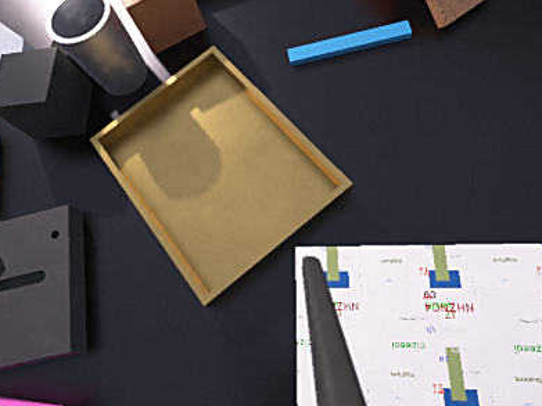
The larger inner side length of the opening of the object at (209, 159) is 150 millimeters.
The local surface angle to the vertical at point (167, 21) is 0 deg.
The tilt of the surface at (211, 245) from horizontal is 0 deg.
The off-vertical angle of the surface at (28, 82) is 90 deg.
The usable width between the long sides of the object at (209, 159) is 113 millimeters.
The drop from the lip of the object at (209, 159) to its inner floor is 13 millimeters.
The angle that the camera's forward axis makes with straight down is 20 deg.
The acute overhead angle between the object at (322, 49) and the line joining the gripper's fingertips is 9 deg.
